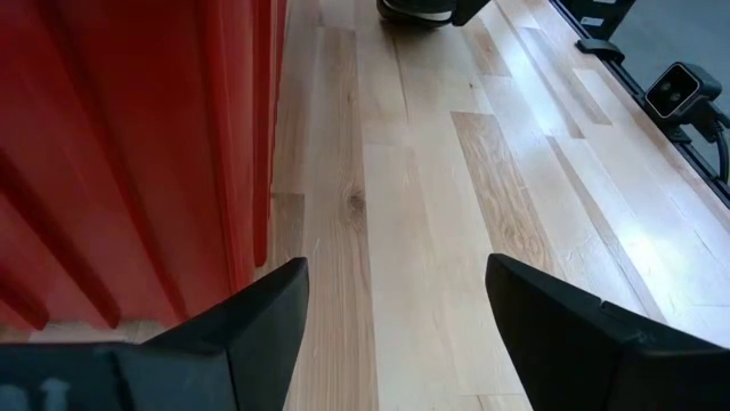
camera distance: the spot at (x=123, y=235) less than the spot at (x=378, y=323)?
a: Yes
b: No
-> a: Yes
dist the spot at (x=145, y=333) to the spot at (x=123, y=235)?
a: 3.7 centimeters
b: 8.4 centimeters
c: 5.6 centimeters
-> b: 8.4 centimeters
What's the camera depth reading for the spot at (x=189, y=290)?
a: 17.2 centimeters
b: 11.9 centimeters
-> a: 17.2 centimeters
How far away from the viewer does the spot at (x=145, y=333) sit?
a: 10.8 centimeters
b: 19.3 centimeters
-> b: 19.3 centimeters
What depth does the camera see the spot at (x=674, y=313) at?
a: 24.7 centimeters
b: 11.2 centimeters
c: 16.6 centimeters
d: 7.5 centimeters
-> a: 24.7 centimeters
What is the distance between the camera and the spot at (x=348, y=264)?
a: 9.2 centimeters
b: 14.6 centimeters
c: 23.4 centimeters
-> c: 23.4 centimeters
